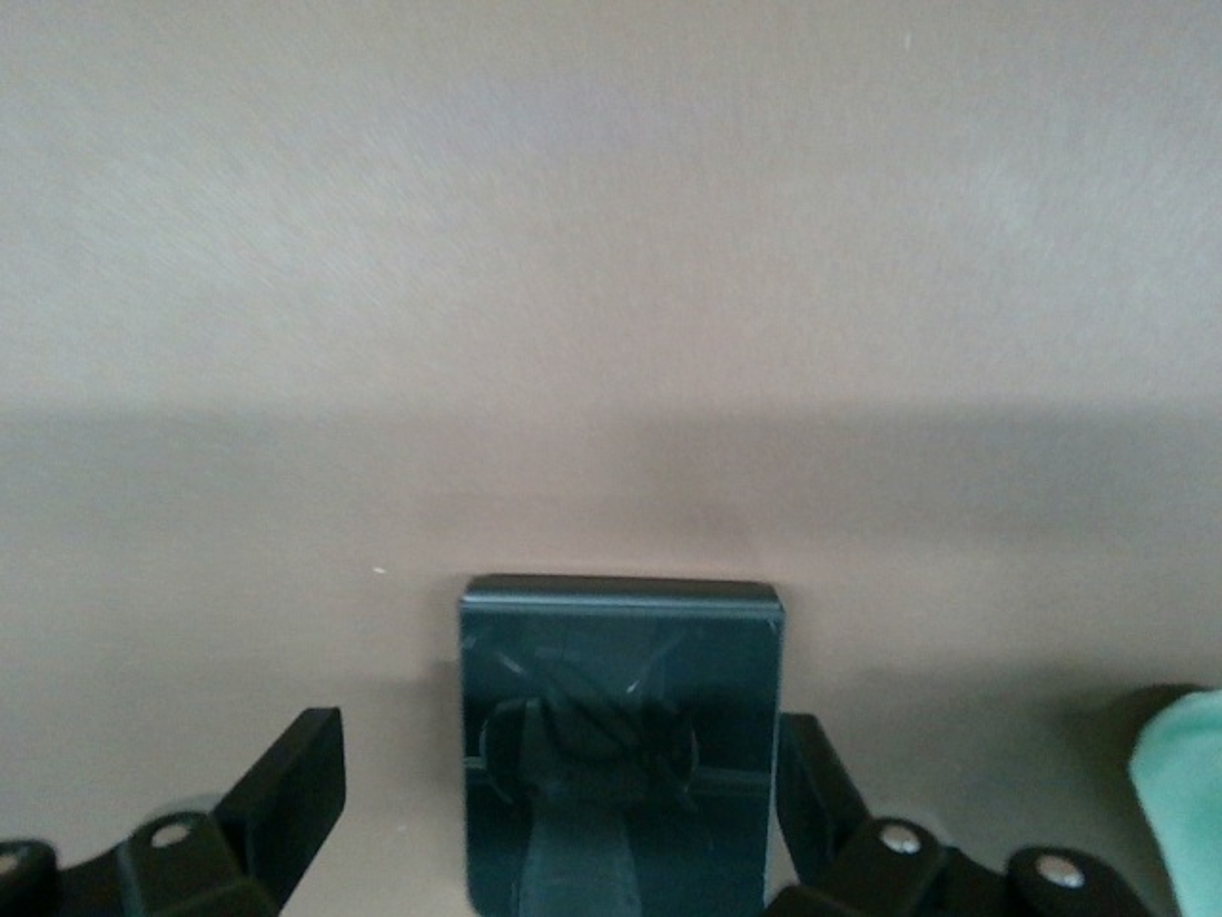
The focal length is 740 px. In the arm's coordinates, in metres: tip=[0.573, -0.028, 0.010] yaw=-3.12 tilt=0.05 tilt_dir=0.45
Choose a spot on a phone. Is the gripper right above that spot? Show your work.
Phone: at (621, 734)
Where the gripper would land: (567, 729)
Gap right in the picture ≈ 0.012 m
Gap up in the picture ≈ -0.001 m
Picture right, in the arm's axes = (cos(yaw), sin(yaw)) = (cos(-3.12), sin(-3.12)) = (-1.000, -0.022)
Picture up, in the arm's axes = (-sin(yaw), cos(yaw)) = (0.022, -1.000)
Move = gap right × picture right + gap up × picture up = 0.012 × (-1.000, -0.022) + (-0.001) × (0.022, -1.000) = (-0.012, 0.001) m
Goal = tip + move = (0.573, -0.028) + (-0.012, 0.001) = (0.561, -0.027) m
Distance to move = √((-0.012)² + 0.001²) = 0.012 m
Lined up (within 0.02 m)? 0.012 < 0.02, so yes
